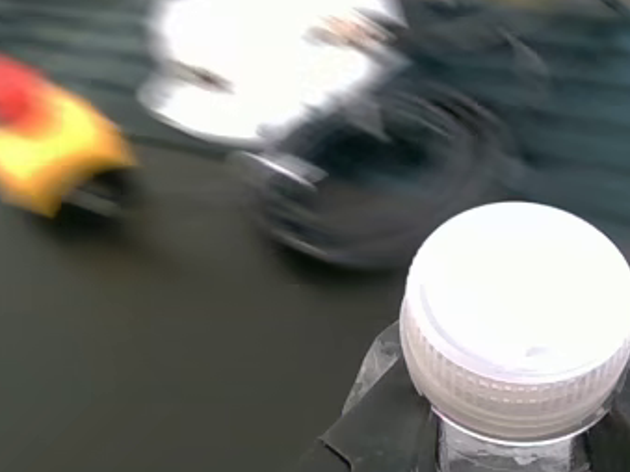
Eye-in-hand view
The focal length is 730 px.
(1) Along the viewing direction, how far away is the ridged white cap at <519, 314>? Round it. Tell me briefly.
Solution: About 3in from the camera.
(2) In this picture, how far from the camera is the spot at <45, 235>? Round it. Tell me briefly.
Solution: Looks like 21in.
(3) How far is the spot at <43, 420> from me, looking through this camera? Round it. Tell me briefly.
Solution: 16in or so.
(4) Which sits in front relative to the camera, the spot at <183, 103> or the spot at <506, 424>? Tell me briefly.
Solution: That would be the spot at <506, 424>.
